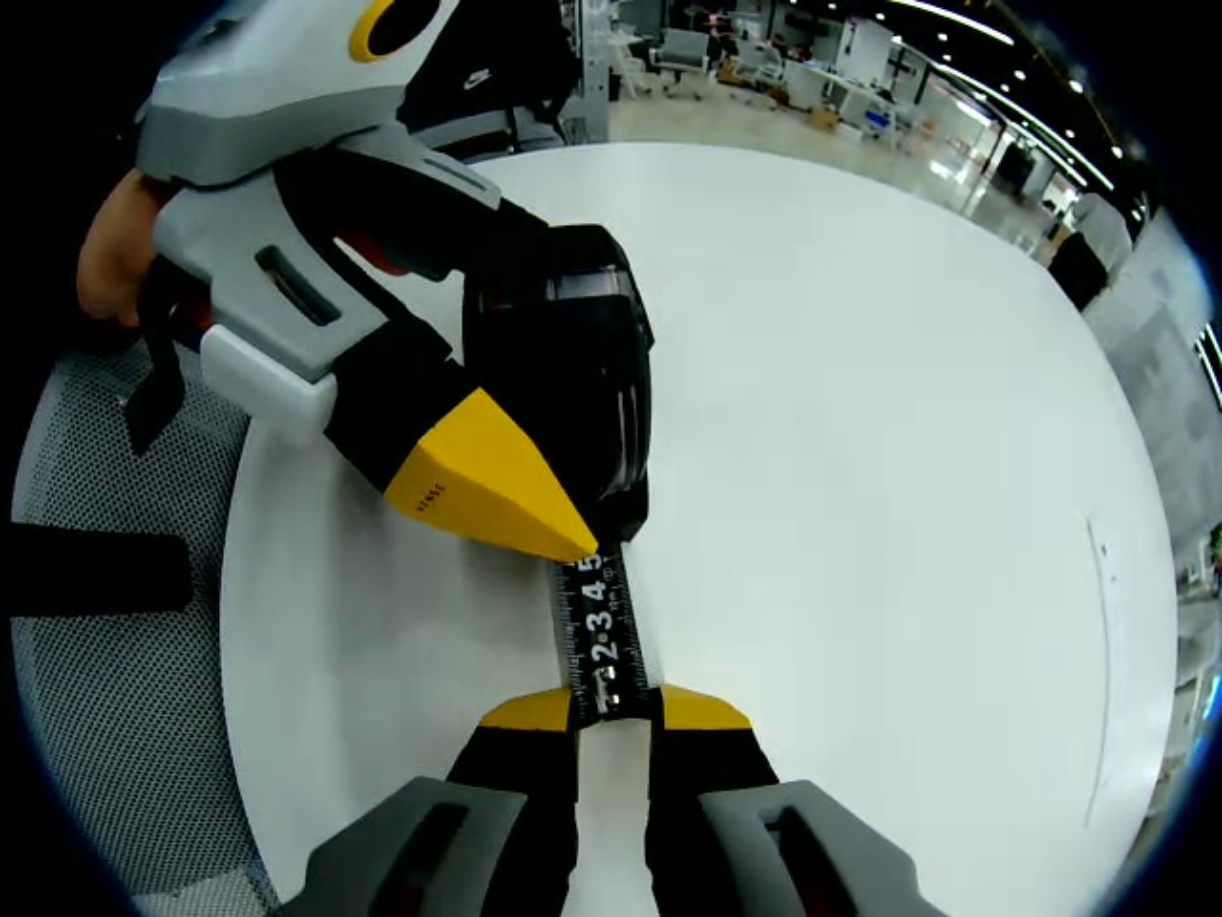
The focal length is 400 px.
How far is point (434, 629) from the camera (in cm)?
13.4
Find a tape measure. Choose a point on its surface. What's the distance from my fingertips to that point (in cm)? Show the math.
Where the fingertips would meet: at (628, 672), depth ≈ 12.5 cm
Tape measure: at (596, 625), depth ≈ 11.7 cm
Ahead = object depth - fingertip depth = 11.7 - 12.5 = -0.8 cm
Right of the fingertips ≈ -1.0 cm
Down from the fingertips ≈ -2.0 cm
Distance = sqrt(ahead^2 + right^2 + down^2) = sqrt((-0.8)^2 + (-1.0)^2 + (-2.0)^2) = 2.4 cm
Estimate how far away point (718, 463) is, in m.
0.160
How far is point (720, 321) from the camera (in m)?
0.190
